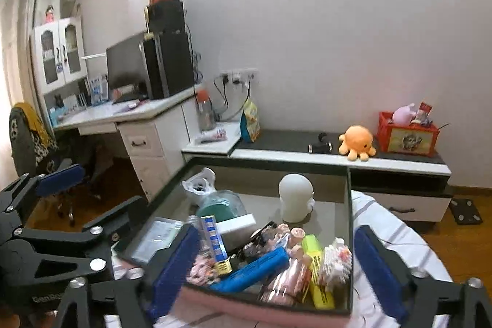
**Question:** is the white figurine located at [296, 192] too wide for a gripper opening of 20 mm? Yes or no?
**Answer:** yes

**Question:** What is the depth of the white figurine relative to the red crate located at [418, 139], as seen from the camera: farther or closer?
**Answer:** closer

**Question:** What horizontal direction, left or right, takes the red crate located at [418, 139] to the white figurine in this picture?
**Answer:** left

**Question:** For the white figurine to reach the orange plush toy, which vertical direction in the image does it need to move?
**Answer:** up

